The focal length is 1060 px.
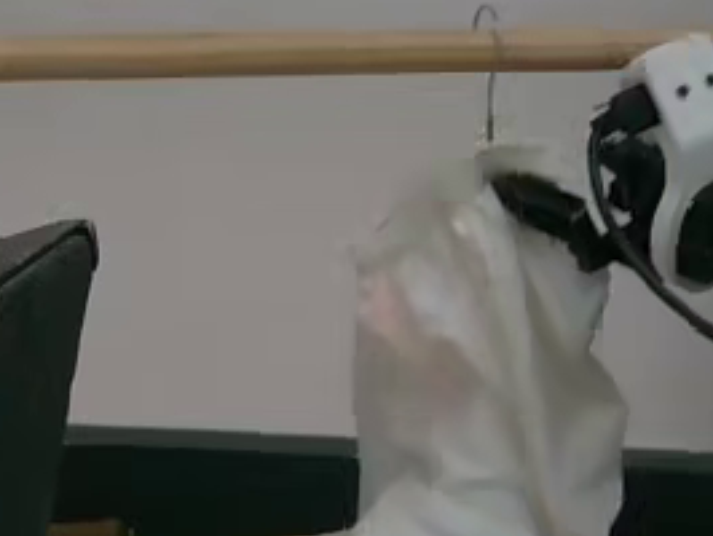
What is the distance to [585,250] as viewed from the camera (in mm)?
558

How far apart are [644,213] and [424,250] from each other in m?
0.163

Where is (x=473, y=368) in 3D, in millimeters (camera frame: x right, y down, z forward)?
(67, 57, 620)

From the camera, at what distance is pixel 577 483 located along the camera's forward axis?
2.055 feet

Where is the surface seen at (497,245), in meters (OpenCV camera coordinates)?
(0.079, -0.014, 0.601)

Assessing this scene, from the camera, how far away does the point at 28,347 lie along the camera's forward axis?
86 millimetres

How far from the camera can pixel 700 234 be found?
0.487 m

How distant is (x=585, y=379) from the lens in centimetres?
61.7

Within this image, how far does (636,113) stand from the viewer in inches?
19.82

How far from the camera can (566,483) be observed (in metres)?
0.623

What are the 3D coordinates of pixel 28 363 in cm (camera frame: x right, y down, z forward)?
(-2.7, 0.8, 8.6)

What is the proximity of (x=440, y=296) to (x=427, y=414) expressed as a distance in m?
0.073

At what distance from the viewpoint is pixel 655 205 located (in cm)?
50.2

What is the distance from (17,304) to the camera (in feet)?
0.270
